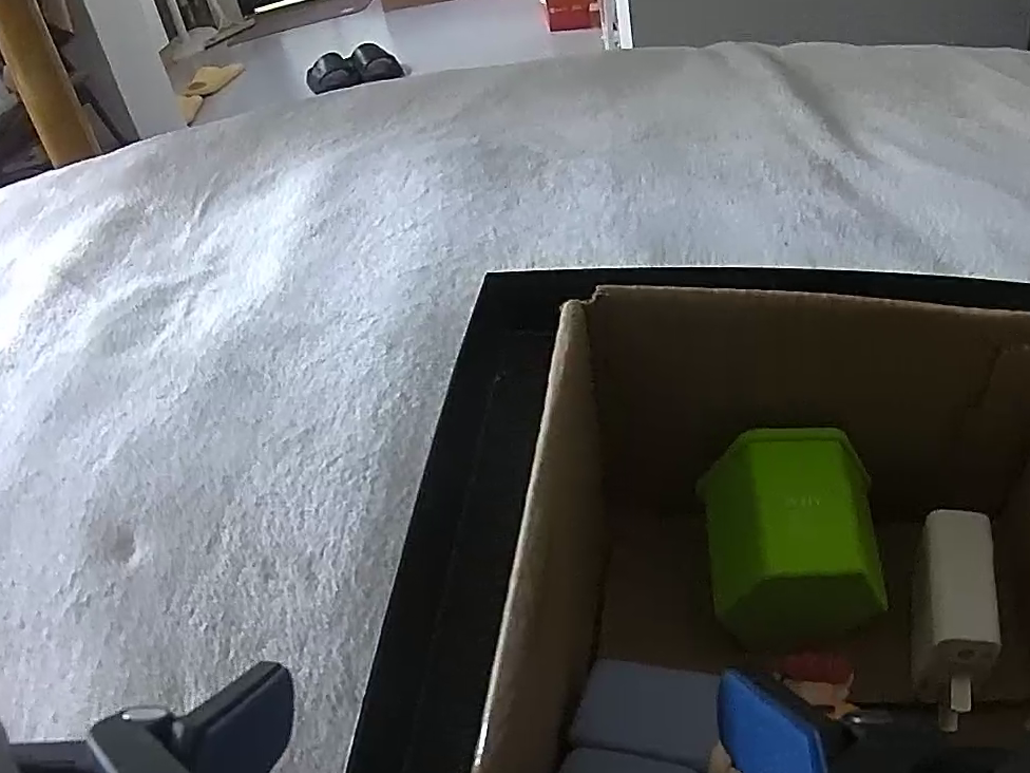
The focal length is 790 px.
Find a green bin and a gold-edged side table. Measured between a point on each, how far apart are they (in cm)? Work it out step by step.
Green bin: pixel (790, 532), depth ≈ 19.2 cm
Gold-edged side table: pixel (38, 73), depth ≈ 79.1 cm
Difference across the image ≈ 87.8 cm
Depth difference = 79.1 − 19.2 = 59.9 cm
Distance = √(difference across the image² + depth difference²) = √(87.8² + 59.9²) = 106.3 cm
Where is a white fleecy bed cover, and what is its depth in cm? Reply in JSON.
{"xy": [147, 374], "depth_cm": 38.1}
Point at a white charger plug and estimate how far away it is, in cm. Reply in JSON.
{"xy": [954, 606], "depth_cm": 18.0}
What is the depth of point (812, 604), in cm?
19.4
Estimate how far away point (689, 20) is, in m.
1.29
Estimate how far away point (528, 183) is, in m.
0.45
